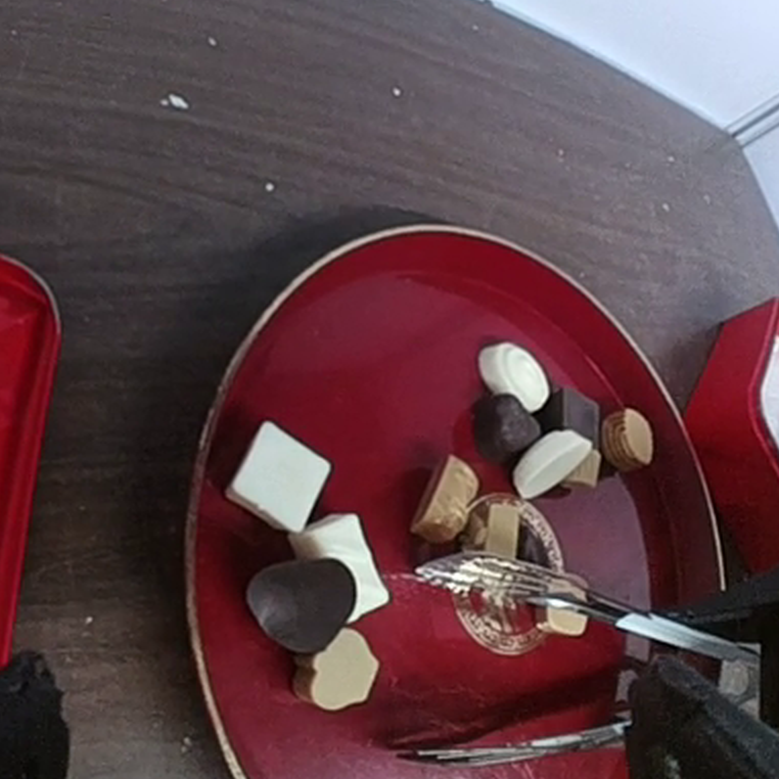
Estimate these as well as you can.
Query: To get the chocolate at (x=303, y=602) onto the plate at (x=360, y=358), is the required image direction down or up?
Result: Up.
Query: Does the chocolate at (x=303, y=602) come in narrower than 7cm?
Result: Yes.
